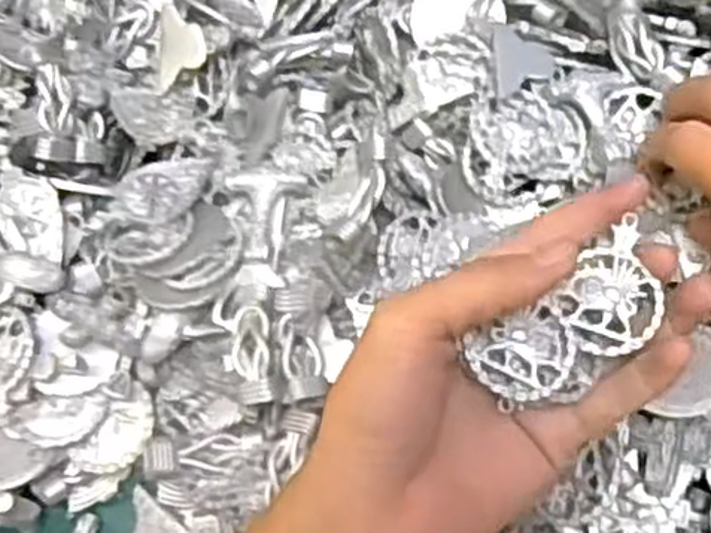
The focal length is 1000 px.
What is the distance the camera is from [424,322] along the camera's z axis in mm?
283

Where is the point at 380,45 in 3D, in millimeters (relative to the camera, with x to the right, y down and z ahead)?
(10, -88, 400)

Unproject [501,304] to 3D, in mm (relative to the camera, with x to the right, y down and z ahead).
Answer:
(42, 11, 287)

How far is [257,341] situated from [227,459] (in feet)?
0.15

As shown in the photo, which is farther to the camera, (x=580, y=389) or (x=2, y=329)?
(x=2, y=329)

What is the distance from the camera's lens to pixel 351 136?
396 millimetres

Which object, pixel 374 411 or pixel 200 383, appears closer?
pixel 374 411

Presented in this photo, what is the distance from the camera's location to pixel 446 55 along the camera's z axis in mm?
391

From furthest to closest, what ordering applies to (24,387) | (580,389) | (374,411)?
(24,387) > (580,389) > (374,411)

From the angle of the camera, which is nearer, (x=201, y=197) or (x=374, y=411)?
(x=374, y=411)

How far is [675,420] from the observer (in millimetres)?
350

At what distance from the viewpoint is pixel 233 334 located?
0.37 m

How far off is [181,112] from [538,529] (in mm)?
207

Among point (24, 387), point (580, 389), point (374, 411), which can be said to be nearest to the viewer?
point (374, 411)

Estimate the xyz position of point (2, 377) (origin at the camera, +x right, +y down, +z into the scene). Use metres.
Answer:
(-0.131, 0.041, 0.369)

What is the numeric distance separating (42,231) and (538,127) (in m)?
0.20

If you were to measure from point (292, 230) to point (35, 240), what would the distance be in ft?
0.33

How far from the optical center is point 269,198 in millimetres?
386

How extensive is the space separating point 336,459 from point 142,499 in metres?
0.12

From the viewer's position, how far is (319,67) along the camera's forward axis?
0.41 m

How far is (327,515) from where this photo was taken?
284 mm

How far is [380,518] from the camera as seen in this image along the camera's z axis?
285mm

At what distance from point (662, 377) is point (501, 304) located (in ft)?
0.18
